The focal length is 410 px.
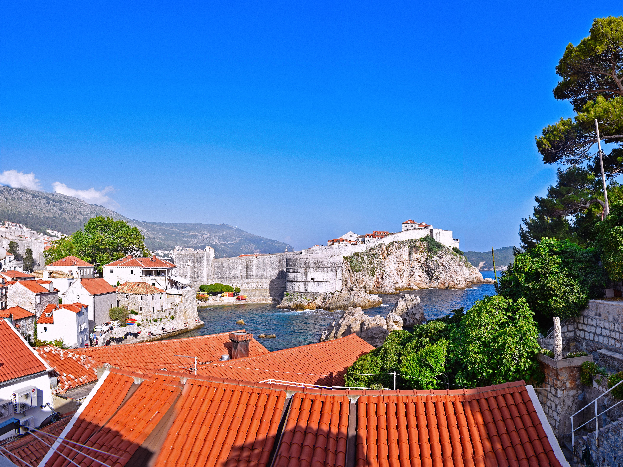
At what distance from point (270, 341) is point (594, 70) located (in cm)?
2615

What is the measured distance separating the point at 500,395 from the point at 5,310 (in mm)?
23781

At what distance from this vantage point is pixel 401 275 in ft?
226

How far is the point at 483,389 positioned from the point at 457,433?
2.26 feet

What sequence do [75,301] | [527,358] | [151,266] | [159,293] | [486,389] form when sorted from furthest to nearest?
[151,266]
[159,293]
[75,301]
[527,358]
[486,389]

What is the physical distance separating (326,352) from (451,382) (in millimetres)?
4987

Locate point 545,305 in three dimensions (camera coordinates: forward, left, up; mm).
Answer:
(10062, -5810, -1789)

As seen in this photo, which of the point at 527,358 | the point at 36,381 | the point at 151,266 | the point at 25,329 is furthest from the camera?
the point at 151,266

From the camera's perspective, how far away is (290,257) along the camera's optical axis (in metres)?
57.0

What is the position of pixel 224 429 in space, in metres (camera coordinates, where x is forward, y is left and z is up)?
(4.54, 0.95, -2.16)

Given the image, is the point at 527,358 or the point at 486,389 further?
the point at 527,358

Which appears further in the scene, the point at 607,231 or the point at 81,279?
the point at 81,279

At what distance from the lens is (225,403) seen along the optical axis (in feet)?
16.0

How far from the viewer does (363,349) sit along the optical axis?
48.7 ft

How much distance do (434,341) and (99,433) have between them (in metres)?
9.19

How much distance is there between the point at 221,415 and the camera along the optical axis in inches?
186

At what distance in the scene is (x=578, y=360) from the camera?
7.25m

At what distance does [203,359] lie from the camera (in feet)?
43.5

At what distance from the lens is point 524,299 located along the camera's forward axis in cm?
980

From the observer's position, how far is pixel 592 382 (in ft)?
23.3

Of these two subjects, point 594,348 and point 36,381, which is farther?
point 36,381

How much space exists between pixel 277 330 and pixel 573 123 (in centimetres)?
2865

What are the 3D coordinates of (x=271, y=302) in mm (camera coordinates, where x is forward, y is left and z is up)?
(57118, 5443, -9538)
